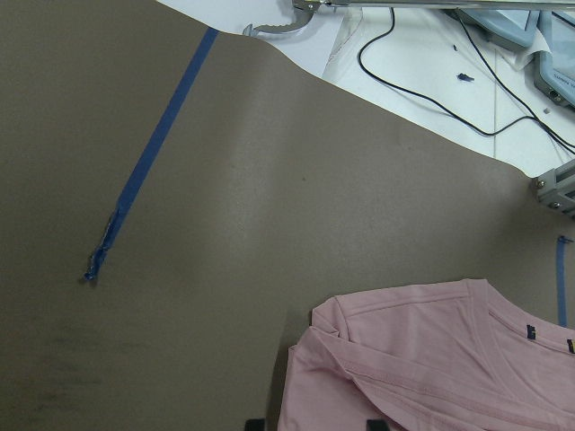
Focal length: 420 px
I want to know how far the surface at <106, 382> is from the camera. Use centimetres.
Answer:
25.2 cm
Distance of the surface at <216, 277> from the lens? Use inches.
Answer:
11.8 in
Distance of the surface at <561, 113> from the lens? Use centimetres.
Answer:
71.5 cm
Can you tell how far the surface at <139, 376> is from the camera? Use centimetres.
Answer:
25.9 cm
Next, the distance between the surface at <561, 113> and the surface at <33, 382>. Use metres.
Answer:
0.826 m
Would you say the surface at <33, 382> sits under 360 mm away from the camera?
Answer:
yes
